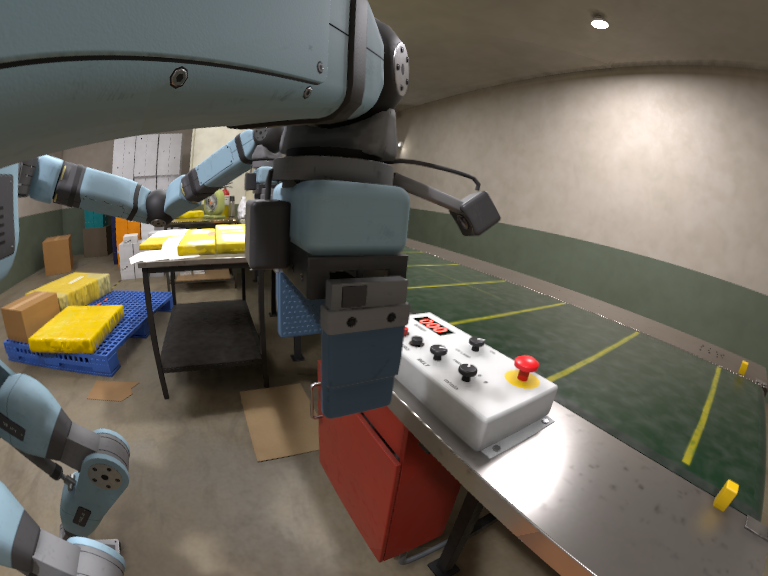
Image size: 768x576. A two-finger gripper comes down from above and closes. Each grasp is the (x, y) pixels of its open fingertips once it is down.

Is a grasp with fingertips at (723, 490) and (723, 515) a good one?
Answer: Yes

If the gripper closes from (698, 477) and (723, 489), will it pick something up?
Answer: No

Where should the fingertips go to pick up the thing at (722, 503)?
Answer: [[708, 492], [734, 505]]

